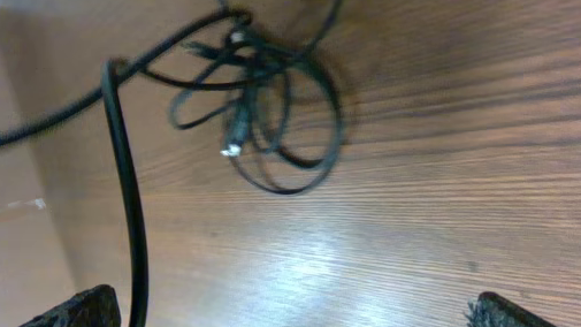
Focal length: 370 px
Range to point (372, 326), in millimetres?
~243 mm.
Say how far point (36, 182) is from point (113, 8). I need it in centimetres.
~60.2 cm.
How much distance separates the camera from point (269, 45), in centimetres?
~24.7 cm.
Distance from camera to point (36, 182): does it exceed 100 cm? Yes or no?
No.
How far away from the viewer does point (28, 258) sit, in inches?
~31.6 in.
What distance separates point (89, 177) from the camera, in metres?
~0.586 m.
